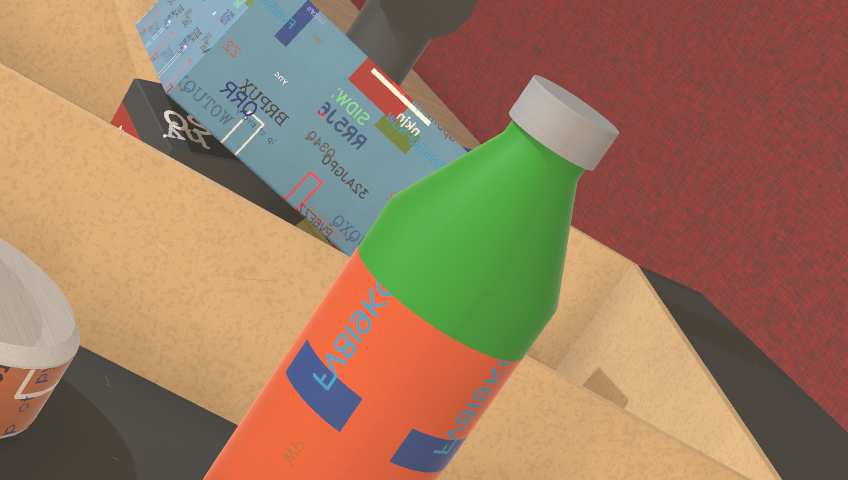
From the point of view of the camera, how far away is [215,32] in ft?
2.016

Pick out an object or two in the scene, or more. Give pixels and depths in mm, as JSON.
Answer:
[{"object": "bottle", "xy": [429, 309], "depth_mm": 479}]

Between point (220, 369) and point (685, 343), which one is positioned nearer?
point (220, 369)

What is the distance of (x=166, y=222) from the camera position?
1.920 feet

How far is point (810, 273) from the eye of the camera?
376.9cm

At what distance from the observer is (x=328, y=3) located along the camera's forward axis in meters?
5.465

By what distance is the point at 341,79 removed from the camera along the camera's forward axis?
61.7 centimetres

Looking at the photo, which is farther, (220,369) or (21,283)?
(220,369)

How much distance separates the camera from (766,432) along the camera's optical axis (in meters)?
1.091

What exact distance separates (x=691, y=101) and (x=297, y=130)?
373.6cm

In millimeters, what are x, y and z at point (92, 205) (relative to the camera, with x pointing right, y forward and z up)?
(-113, 579, 12)

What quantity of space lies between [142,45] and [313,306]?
0.264 metres

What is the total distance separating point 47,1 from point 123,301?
0.262 metres

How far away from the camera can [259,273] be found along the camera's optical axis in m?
0.597

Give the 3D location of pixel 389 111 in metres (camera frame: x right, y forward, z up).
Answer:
(-0.013, 0.623, 0.047)

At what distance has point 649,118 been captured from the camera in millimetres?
4371

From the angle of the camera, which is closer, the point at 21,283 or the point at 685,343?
the point at 21,283

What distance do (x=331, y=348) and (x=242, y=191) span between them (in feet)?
0.637
